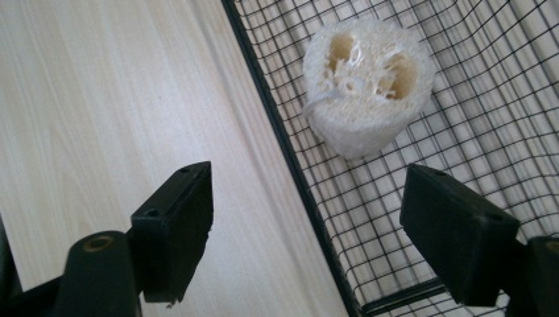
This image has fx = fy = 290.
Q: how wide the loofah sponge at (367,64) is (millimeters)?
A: 65 millimeters
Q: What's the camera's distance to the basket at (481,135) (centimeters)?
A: 19.9 centimeters
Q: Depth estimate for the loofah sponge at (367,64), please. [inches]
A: 5.3 inches
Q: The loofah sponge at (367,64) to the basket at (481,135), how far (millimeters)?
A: 123 millimeters
